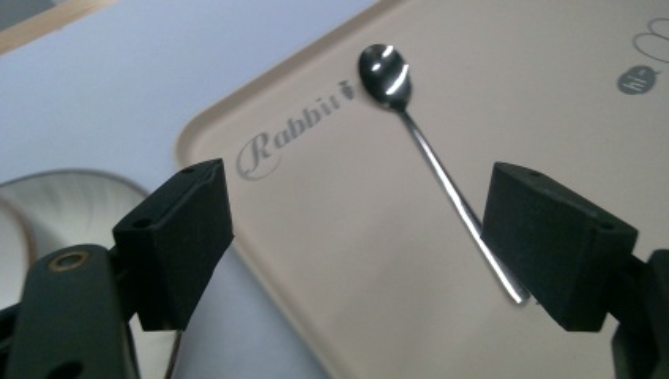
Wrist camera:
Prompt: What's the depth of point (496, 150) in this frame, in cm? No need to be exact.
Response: 21

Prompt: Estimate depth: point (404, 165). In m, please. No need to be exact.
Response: 0.21

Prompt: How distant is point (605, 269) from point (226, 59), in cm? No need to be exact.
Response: 29

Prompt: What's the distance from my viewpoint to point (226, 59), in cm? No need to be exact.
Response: 28

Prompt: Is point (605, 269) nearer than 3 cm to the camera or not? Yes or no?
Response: no

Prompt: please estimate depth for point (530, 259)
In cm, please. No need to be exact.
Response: 9

